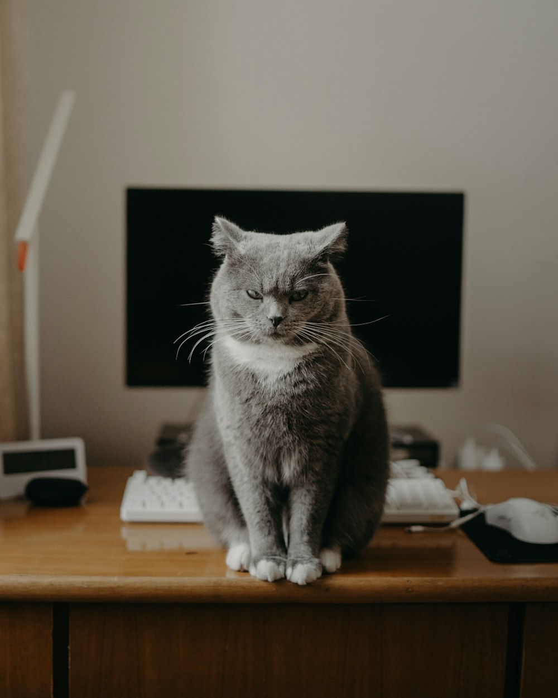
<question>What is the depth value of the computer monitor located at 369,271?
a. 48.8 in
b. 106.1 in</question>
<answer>a</answer>
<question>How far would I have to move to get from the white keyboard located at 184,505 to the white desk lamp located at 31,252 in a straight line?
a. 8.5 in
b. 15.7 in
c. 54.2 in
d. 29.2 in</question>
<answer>b</answer>
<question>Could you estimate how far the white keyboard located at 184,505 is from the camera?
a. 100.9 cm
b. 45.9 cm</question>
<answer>a</answer>
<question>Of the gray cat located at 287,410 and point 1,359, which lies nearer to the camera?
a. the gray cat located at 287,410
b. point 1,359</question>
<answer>a</answer>
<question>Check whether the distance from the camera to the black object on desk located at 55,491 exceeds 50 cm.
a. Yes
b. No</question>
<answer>a</answer>
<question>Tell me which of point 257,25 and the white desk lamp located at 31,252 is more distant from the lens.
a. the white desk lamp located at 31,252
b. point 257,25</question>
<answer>b</answer>
